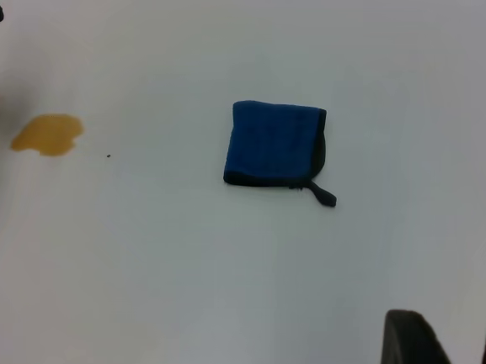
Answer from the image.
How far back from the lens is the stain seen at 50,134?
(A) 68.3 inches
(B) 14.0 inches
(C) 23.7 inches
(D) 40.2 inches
(C) 23.7 inches
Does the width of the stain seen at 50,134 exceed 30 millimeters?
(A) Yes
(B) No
(A) Yes
